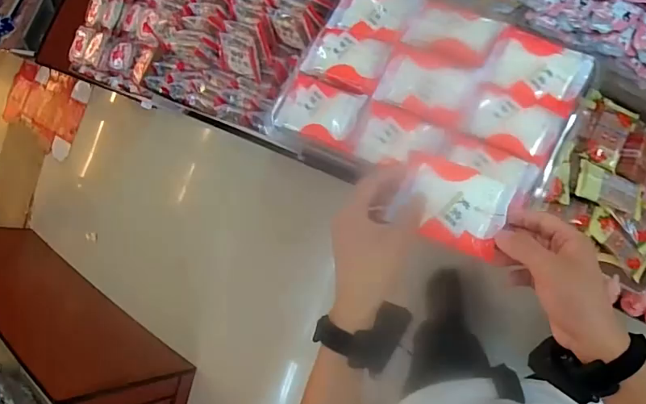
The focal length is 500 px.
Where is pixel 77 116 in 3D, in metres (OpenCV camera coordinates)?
(-1.266, -0.477, 2.287)

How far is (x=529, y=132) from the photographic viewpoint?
534 mm

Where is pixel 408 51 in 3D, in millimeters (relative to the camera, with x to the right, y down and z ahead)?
(98, -193, 605)

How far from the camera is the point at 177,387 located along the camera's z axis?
1723 millimetres

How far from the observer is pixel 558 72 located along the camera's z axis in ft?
1.681

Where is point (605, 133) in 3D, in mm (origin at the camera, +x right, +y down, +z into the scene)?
(378, -110, 600)

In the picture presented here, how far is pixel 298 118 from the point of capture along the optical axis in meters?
0.659

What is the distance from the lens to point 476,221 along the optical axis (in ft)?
1.434

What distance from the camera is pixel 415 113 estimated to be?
1.940ft

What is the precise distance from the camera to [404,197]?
467mm

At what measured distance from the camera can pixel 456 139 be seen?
0.564 meters

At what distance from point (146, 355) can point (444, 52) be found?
145.2 centimetres

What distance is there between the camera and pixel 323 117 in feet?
2.108
